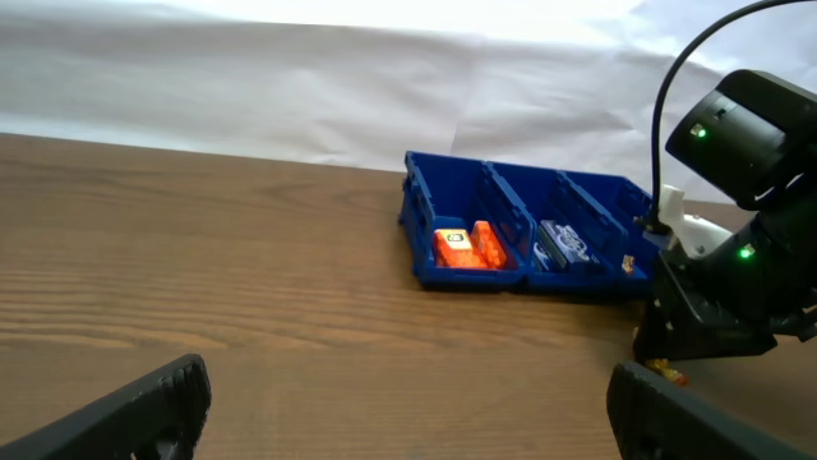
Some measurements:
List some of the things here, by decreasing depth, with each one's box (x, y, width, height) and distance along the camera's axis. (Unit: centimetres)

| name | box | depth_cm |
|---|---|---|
| blue plastic bin | [491, 164, 137, 129] | 52.6 |
| blue plastic bin | [400, 152, 130, 136] | 51.1 |
| orange box | [471, 221, 36, 49] | 43.1 |
| orange box | [434, 229, 54, 41] | 41.7 |

